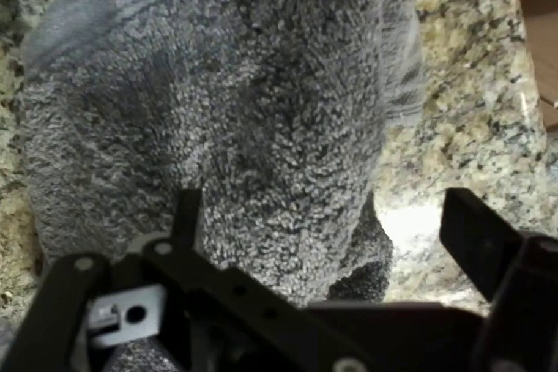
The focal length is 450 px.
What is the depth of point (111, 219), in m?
0.19
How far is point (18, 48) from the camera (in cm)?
23.5
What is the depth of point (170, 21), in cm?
17.3
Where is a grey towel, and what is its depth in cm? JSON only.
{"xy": [224, 62], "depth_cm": 16.8}
